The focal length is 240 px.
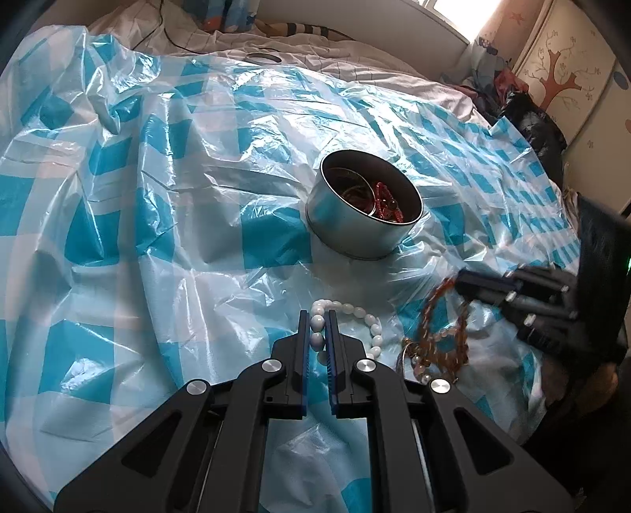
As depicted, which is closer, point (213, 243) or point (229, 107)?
point (213, 243)

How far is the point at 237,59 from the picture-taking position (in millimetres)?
452

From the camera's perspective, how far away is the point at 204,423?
0.06 metres

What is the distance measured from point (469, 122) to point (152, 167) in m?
0.96

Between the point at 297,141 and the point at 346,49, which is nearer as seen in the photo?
the point at 297,141

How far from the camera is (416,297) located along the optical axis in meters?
0.20

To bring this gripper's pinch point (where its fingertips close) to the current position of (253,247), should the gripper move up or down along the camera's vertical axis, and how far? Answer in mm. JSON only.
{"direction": "up", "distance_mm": 42}

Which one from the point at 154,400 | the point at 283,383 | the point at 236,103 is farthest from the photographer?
the point at 236,103

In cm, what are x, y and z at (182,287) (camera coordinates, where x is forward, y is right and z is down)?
(14.1, -8.6, 2.0)

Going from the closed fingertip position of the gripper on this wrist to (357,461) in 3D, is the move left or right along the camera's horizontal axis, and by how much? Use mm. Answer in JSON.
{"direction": "right", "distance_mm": 24}

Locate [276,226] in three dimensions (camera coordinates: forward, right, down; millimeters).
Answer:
(194, -30, -25)

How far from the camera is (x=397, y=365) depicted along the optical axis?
154 mm

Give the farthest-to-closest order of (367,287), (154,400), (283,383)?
(367,287) → (154,400) → (283,383)

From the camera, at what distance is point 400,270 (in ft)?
0.69

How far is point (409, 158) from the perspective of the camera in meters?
0.34

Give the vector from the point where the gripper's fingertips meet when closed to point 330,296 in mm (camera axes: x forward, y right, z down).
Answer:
(52, 13, -5)

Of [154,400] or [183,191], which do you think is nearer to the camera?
[154,400]

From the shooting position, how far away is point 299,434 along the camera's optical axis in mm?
105

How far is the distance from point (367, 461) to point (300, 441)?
39mm

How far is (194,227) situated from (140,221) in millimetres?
44

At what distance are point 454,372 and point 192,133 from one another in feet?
1.07

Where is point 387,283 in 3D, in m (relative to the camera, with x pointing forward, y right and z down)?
(0.200, 0.063, 0.023)

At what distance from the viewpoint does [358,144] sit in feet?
1.05

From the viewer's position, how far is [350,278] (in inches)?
7.72

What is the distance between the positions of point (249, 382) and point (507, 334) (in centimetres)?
25.6

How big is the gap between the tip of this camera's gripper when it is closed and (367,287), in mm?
79

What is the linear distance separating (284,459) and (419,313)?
0.15 meters
